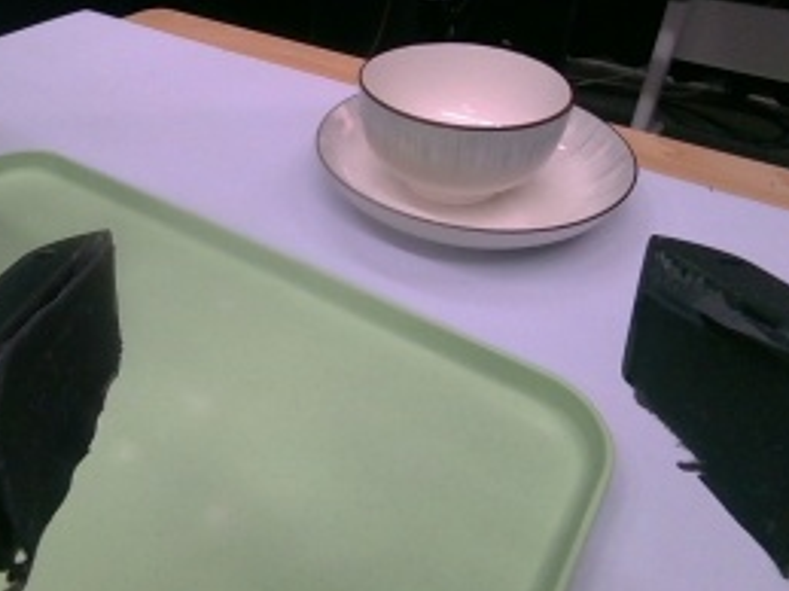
How much is the width of the bowl in mm? Use a full sentence.
Edge to edge, the bowl spans 102 millimetres.

How far does the camera sit from the white plate in mm? Use a full sentence.
Measured from the camera, the white plate is 366 millimetres away.

